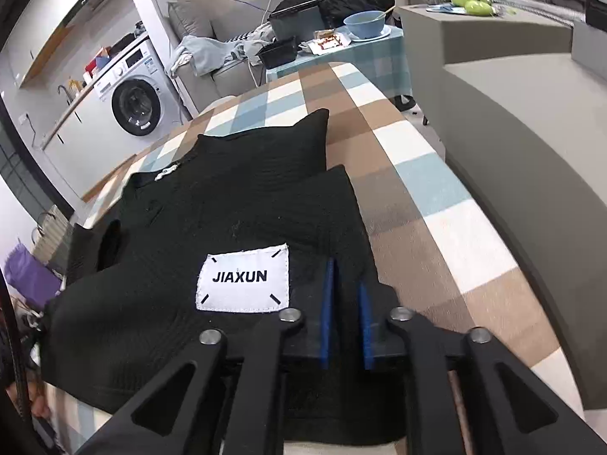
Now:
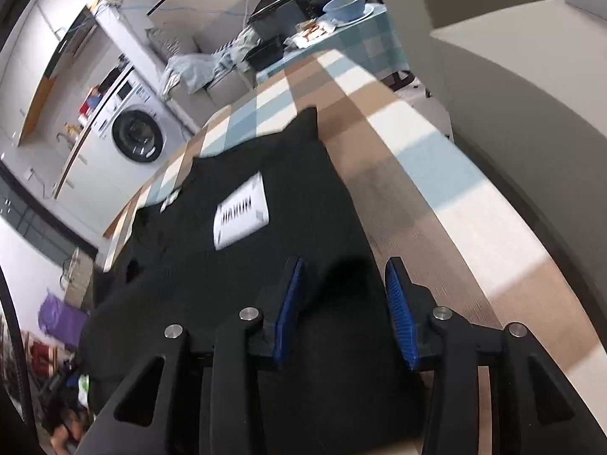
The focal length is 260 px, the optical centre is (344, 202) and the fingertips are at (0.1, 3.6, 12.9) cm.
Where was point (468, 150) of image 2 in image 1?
[458, 174]
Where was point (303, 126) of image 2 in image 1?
[314, 125]
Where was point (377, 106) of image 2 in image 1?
[384, 122]
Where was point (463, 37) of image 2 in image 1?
[475, 75]
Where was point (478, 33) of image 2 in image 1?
[488, 74]
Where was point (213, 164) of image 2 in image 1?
[219, 145]
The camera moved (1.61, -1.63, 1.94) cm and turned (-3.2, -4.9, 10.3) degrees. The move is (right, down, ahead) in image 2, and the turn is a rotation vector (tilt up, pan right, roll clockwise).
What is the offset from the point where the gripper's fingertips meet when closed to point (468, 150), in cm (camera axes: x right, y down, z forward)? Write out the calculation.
In image 1: (458, 174)
Lens distortion: too large to triangulate
Estimated depth: about 25.4 cm
Right of the camera: about 13.4 cm
Down from the camera: about -5.6 cm
Offset = (right, down, depth) - fingertips = (13.4, -5.6, 25.4) - (0.1, 3.6, 12.9) = (13.3, -9.2, 12.5) cm
Between the fingers? no
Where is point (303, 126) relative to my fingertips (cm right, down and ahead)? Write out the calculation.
In image 1: (314, 125)
Lens distortion: small
Without the rotation = (314, 125) rotated by (3.2, 4.9, -10.3) degrees = (321, 114)
Shift in x = 321 - 303 = 18 px
Pixels from centre = 321 - 344 = -23 px
Depth = (focal length * move right - pixels from centre * move ahead) / shift = (260 * 1.61 - (-23) * 1.94) / 18 = (418.6 - (-44.62)) / 18 = 463.22 / 18 = 25.7 cm
Right of the camera: about -4.3 cm
Down from the camera: about -7.9 cm
Offset = (right, down, depth) - fingertips = (-4.3, -7.9, 25.7) - (0.1, 3.6, 12.9) = (-4.4, -11.5, 12.8) cm
Between the fingers? no
